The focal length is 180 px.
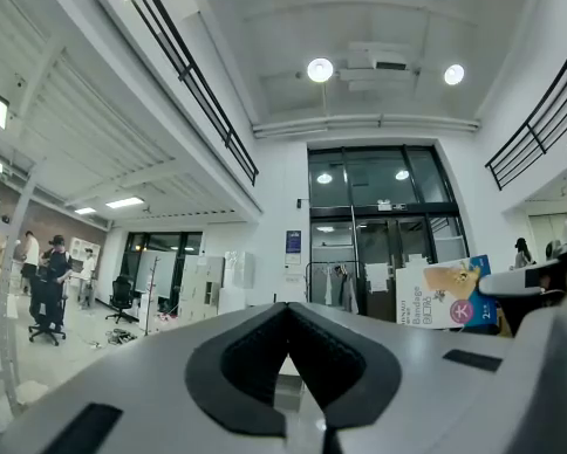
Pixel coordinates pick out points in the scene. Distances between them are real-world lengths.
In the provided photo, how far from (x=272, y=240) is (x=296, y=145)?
237.9cm

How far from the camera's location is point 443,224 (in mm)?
3058

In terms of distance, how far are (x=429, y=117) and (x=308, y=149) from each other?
10.273 feet

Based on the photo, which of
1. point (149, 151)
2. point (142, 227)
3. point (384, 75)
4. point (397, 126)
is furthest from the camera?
point (142, 227)

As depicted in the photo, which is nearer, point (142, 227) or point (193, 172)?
point (193, 172)

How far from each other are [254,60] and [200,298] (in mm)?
4895

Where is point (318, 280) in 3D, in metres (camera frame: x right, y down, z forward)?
(0.635, 0.991, 3.182)

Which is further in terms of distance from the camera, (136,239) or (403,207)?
(136,239)

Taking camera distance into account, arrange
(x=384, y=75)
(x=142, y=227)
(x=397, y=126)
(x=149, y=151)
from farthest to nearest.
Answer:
(x=142, y=227)
(x=397, y=126)
(x=384, y=75)
(x=149, y=151)

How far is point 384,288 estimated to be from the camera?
291.6cm

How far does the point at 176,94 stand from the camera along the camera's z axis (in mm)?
1162

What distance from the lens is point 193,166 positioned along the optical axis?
1.772m

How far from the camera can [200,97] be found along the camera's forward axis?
190.0cm

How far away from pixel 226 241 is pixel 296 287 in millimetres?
1656

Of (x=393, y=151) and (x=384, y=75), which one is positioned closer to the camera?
(x=384, y=75)

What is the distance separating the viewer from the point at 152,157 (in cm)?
191.0

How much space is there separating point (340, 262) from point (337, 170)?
2162 millimetres

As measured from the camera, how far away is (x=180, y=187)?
267.3cm

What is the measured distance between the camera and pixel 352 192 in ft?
11.943

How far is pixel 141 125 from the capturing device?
115.6cm

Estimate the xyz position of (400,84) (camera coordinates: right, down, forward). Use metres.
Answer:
(2.545, -3.070, 2.757)

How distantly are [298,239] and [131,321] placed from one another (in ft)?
14.364

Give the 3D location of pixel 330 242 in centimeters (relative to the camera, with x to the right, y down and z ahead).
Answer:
(92.7, 31.5, 339.8)
